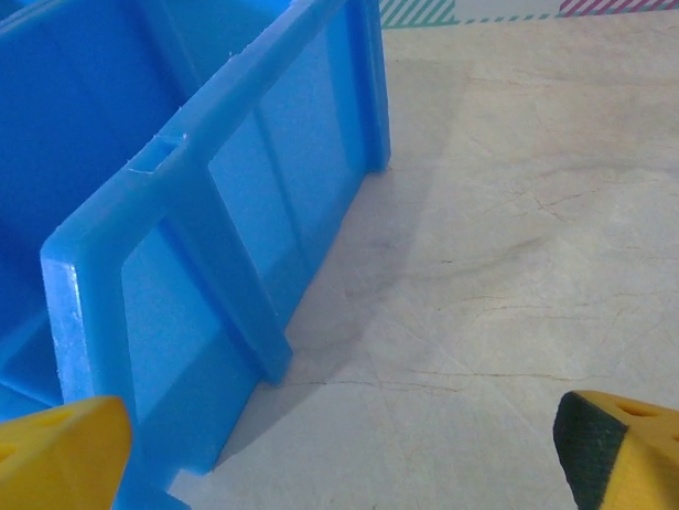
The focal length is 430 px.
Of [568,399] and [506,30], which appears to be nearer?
[568,399]

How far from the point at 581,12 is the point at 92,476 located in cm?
43.4

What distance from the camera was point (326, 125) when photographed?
7.49 inches

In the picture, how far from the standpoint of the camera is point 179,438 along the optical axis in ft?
0.45

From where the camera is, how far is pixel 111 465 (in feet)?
0.28

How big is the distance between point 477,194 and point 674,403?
4.92 inches

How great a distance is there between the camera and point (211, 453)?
15.8 cm

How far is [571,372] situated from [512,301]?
1.44 inches

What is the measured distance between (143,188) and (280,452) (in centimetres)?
11.3

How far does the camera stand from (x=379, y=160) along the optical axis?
9.89 inches

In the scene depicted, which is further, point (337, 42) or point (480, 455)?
point (337, 42)

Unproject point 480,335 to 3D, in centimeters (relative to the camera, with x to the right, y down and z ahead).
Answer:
(5.8, 3.3, 17.9)

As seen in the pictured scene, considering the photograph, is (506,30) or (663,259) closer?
(663,259)

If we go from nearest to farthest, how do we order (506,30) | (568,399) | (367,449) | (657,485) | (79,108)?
1. (657,485)
2. (568,399)
3. (367,449)
4. (79,108)
5. (506,30)

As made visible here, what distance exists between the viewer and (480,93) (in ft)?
0.97

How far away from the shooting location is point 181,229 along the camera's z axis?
4.26 inches

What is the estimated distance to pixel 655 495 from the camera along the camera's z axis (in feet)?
0.22

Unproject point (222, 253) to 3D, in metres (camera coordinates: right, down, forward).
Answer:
(-0.034, 0.000, 0.125)

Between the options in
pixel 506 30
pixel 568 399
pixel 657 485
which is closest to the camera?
pixel 657 485

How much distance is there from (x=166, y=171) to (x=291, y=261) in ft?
0.30

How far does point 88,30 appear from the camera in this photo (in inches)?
8.57

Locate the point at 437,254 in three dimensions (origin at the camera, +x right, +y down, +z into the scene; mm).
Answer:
(47, 0, 211)

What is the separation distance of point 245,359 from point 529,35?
1.071 ft
